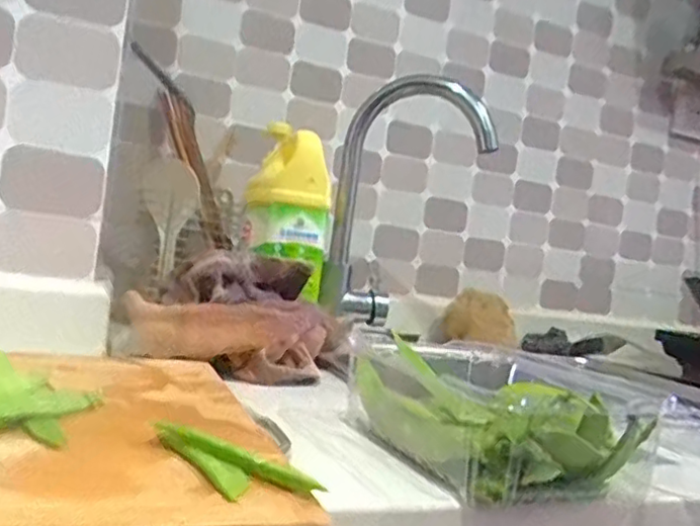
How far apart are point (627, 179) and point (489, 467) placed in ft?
2.943

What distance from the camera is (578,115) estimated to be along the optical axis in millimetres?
1000

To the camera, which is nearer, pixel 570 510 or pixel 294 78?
pixel 570 510

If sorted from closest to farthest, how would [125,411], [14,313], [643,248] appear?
[125,411], [14,313], [643,248]

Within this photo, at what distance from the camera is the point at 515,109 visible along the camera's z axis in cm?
97.2

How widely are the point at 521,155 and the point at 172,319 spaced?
65.9 centimetres

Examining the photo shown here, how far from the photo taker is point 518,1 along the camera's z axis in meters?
0.944

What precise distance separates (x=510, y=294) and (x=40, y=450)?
2.835ft

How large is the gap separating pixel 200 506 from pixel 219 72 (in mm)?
705

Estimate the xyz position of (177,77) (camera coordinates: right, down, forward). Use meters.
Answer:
(-0.215, -0.232, 0.822)

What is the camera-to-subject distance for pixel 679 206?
3.689ft

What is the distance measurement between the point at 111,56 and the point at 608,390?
755 mm

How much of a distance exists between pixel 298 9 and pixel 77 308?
0.523 metres

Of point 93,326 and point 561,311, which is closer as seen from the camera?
point 93,326

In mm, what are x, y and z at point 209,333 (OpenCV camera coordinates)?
(-106, 53, 497)

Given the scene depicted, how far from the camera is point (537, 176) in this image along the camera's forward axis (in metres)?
1.010

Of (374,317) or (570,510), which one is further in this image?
(374,317)

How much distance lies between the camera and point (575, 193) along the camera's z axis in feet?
3.411

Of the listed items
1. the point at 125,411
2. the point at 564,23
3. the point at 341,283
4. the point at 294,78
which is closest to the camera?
the point at 125,411

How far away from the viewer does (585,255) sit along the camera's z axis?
3.509 ft

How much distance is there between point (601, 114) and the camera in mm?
1027

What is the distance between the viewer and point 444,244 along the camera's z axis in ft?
3.176

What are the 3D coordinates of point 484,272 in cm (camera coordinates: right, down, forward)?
(20.4, 1.5, 100.3)
